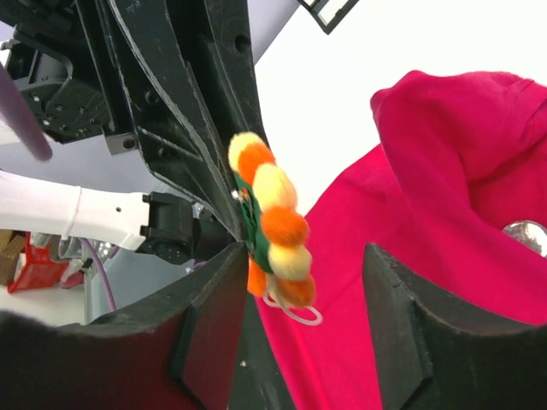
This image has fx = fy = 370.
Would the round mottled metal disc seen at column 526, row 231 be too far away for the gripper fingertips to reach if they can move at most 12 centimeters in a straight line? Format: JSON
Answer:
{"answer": true}
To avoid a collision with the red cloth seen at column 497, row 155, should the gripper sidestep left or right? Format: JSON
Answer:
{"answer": "left"}
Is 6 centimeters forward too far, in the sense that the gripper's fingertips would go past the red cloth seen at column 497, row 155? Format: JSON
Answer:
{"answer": false}
